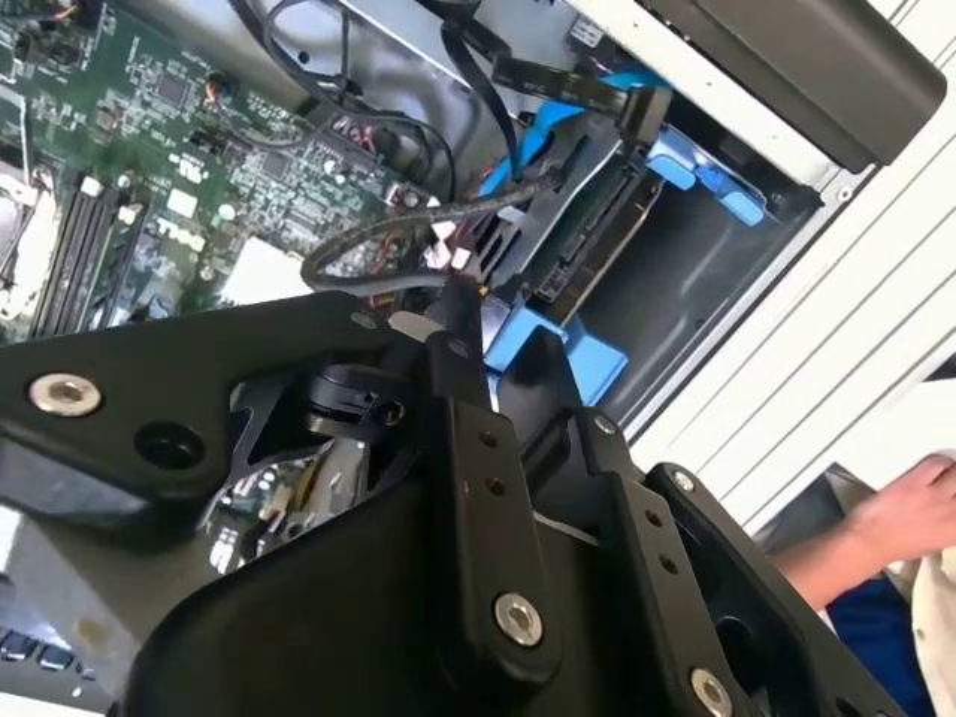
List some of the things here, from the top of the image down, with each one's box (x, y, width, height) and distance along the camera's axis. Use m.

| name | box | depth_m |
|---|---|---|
| green motherboard | [0, 1, 426, 341] | 0.316 |
| blue plastic latch | [645, 130, 51, 61] | 0.188 |
| blue plastic latch | [696, 166, 69, 61] | 0.198 |
| blue plastic latch | [485, 306, 83, 66] | 0.215 |
| blue plastic latch | [566, 317, 61, 89] | 0.233 |

